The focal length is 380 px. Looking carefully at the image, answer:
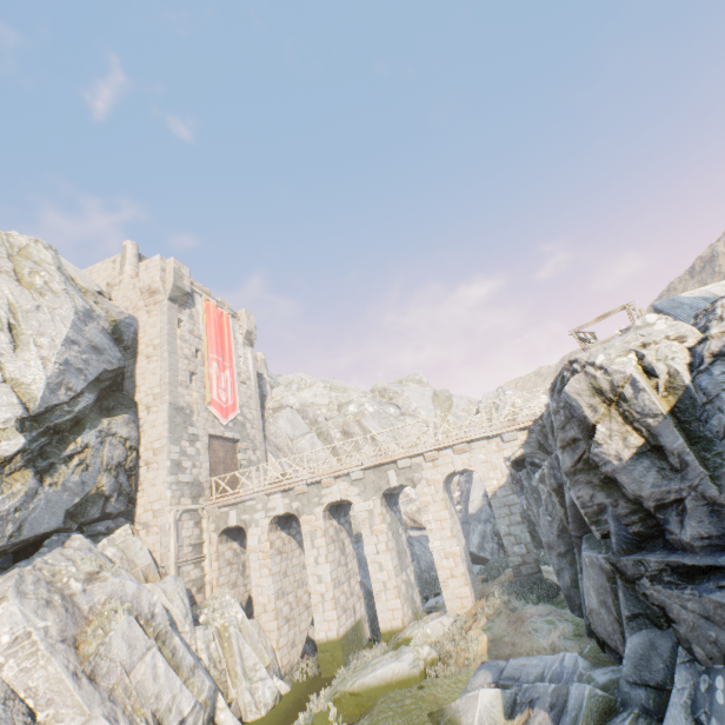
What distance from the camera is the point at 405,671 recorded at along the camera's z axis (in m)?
11.5

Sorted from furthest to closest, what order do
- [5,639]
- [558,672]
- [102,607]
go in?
[102,607]
[5,639]
[558,672]

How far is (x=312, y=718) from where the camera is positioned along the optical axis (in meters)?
11.0

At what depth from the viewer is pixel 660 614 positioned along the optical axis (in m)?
7.54

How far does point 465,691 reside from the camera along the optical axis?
394 inches

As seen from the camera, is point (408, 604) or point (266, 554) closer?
point (408, 604)

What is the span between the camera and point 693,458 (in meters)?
6.76

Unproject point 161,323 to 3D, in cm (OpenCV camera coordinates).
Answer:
(-1171, -229, 2215)

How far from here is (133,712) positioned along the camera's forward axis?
36.7ft

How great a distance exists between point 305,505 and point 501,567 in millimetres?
9873

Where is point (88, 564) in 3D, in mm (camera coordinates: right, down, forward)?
(-9414, 6954, 13172)

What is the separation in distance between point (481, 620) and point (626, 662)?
6.70 metres

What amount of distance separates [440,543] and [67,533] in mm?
14653

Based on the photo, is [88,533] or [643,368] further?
[88,533]

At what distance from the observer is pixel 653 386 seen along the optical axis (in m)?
7.67

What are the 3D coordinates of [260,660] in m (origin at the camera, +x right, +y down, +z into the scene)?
(-4.30, 12.62, 16.09)

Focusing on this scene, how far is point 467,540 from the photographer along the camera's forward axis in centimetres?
2712

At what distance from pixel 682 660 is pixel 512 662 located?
4584 millimetres

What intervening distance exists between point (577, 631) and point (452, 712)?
14.9 feet

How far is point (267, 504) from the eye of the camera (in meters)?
19.4

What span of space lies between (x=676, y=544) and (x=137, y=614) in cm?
1600

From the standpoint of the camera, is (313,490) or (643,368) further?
(313,490)

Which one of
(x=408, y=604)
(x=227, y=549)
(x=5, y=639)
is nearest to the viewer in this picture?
(x=5, y=639)
